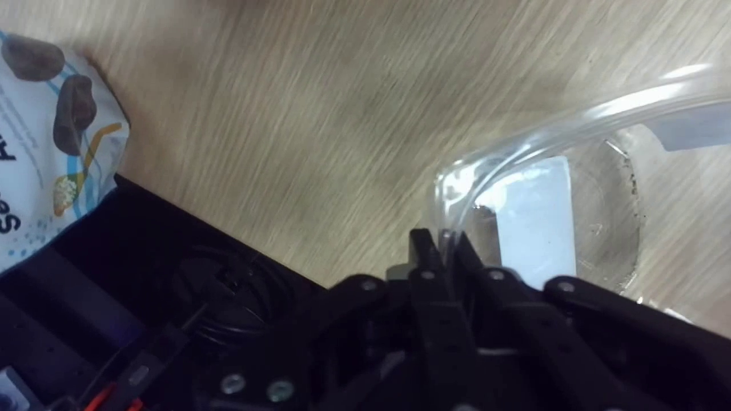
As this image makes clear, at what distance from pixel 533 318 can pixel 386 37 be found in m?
0.196

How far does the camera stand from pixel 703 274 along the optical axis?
273mm

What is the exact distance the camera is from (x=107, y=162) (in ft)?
0.846

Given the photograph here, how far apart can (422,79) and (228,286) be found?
196 millimetres

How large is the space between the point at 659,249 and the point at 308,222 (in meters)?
0.230

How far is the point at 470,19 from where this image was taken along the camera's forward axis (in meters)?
0.240

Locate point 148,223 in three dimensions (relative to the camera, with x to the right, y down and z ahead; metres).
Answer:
(-0.152, 0.011, 0.293)

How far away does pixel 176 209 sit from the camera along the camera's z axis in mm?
289

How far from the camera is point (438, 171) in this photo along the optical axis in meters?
0.267

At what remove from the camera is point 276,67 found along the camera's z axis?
25.7cm

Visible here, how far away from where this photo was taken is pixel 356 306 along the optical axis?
110 millimetres

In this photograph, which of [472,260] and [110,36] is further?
[110,36]

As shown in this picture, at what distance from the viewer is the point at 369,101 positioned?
0.258 metres

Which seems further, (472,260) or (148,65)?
(148,65)

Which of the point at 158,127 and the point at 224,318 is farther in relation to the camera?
the point at 224,318

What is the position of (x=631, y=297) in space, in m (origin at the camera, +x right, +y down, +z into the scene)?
(0.178, 0.060, 0.281)

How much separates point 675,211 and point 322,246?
0.226 meters
